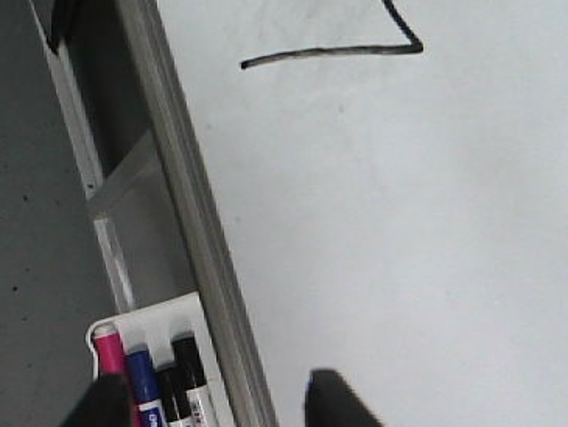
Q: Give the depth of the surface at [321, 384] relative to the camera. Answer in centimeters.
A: 11.1 cm
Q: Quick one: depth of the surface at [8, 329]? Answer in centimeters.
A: 105.1 cm
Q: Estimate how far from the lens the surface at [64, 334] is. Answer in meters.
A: 1.080 m
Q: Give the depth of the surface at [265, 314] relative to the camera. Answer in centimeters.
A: 32.7 cm
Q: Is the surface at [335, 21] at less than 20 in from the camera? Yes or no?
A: yes
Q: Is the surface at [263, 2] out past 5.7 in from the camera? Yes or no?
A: yes
